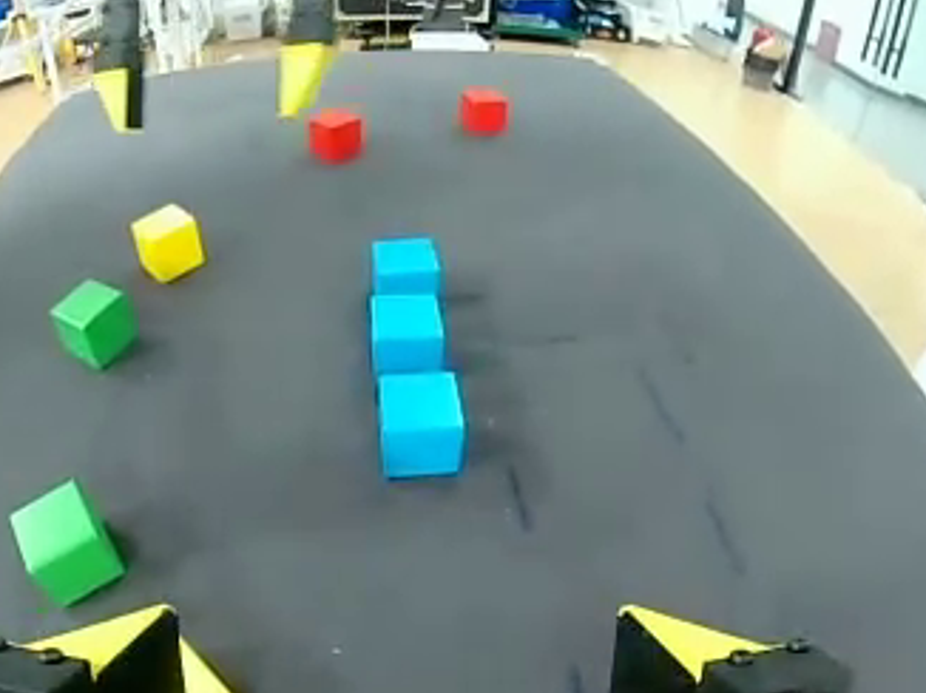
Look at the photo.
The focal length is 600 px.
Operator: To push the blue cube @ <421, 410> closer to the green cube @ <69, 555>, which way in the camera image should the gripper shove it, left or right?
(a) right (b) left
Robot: b
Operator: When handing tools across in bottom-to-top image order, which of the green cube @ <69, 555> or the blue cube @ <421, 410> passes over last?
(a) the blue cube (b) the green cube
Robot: a
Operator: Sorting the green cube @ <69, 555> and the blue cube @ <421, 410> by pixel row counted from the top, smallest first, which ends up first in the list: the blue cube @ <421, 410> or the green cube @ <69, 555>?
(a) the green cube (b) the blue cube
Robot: b
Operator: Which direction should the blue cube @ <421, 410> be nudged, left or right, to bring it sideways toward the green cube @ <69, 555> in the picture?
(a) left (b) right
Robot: a
